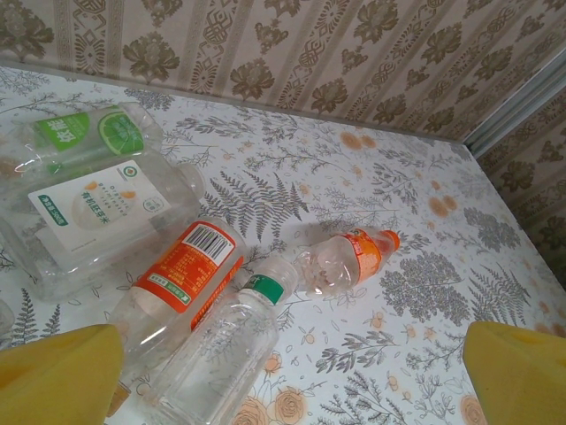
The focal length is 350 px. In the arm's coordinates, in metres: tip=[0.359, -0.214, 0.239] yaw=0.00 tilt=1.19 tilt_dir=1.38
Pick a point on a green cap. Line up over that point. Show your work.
Green cap: at (266, 288)
Spot straight below the gripper: below the picture
Error right in the picture ~ 0.056 m
Error up in the picture ~ 0.107 m
Picture right, in the arm's axes = (cos(yaw), sin(yaw)) = (cos(0.00), sin(0.00)) = (1.000, 0.000)
Picture up, in the arm's axes = (-sin(yaw), cos(yaw)) = (0.000, 1.000)
Move = error right * picture right + error up * picture up = 0.056 * (1.000, 0.000) + 0.107 * (0.000, 1.000) = (0.056, 0.107) m
Goal = tip + move = (0.359, -0.214) + (0.056, 0.107) = (0.415, -0.107) m
Length of the move = sqrt(0.056**2 + 0.107**2) = 0.121 m
Lined up before the move (within 0.02 m)? 0.121 >= 0.02, so no
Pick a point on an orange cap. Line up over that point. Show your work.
Orange cap: at (393, 236)
Spot straight below the gripper: below the picture
Error right in the picture ~ 0.223 m
Error up in the picture ~ 0.215 m
Picture right, in the arm's axes = (cos(yaw), sin(yaw)) = (cos(0.00), sin(0.00)) = (1.000, 0.000)
Picture up, in the arm's axes = (-sin(yaw), cos(yaw)) = (0.000, 1.000)
Move = error right * picture right + error up * picture up = 0.223 * (1.000, 0.000) + 0.215 * (0.000, 1.000) = (0.223, 0.215) m
Goal = tip + move = (0.359, -0.214) + (0.223, 0.215) = (0.582, 0.001) m
Length of the move = sqrt(0.223**2 + 0.215**2) = 0.310 m
Lined up before the move (within 0.02 m)? 0.310 >= 0.02, so no
